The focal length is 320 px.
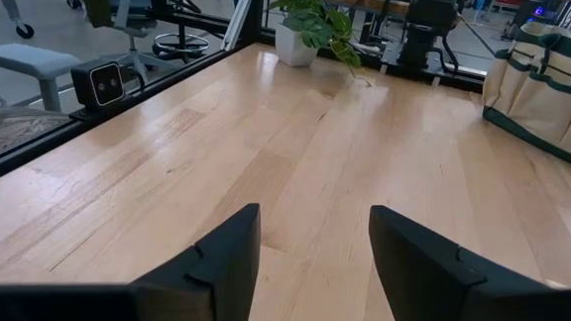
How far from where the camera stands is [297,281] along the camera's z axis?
0.23m

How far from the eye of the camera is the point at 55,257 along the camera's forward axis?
224 mm

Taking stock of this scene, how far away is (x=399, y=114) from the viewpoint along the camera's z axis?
49.8 centimetres

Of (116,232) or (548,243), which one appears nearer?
(116,232)

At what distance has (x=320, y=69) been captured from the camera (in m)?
0.63

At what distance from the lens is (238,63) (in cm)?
59.8

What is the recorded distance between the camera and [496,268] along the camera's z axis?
63mm

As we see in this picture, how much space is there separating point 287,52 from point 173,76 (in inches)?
8.53

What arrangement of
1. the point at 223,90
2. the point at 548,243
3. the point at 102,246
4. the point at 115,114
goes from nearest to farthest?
the point at 102,246 → the point at 548,243 → the point at 115,114 → the point at 223,90

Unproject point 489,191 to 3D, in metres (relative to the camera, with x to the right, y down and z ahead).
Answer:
(0.228, 0.035, 0.353)

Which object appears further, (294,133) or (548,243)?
(294,133)

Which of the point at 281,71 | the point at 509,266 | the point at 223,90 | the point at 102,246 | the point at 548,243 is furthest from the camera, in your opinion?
the point at 281,71

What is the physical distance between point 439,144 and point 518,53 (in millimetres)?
181

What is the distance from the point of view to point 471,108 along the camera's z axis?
0.56m

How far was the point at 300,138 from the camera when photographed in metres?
0.40

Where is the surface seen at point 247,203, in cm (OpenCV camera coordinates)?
(-3.4, 3.9, 29.2)

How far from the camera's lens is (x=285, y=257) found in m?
0.25

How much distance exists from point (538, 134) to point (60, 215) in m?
0.58

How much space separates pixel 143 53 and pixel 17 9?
1303mm

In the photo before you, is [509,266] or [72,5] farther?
[72,5]

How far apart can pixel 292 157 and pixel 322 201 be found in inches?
3.01

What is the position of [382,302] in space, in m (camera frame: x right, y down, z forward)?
(0.068, 0.100, 0.223)

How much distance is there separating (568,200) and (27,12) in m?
4.46
